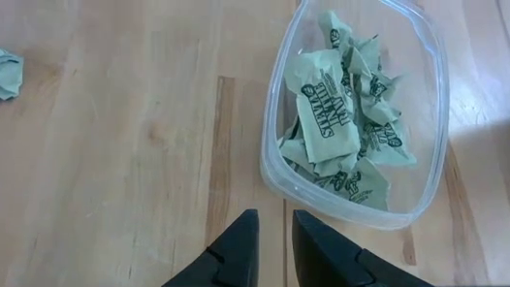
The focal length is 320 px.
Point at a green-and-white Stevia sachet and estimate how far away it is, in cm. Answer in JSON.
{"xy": [313, 73], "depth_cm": 17.5}
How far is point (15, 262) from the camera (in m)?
0.14
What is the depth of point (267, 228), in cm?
17.7
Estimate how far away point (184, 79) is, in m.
0.19
